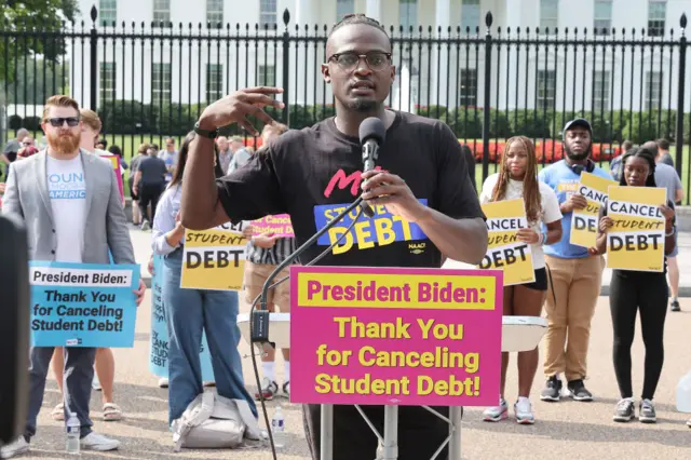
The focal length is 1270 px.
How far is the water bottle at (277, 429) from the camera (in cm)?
723.4
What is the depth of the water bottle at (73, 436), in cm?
705.5
